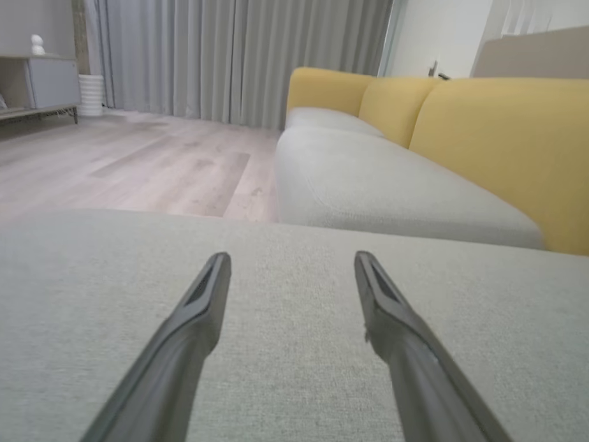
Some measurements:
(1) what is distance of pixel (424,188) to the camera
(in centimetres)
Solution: 74.1 centimetres
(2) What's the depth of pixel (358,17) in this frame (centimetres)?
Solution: 320.6 centimetres
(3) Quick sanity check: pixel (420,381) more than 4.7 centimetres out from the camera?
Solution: yes
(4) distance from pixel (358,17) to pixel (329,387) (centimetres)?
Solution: 376.2 centimetres
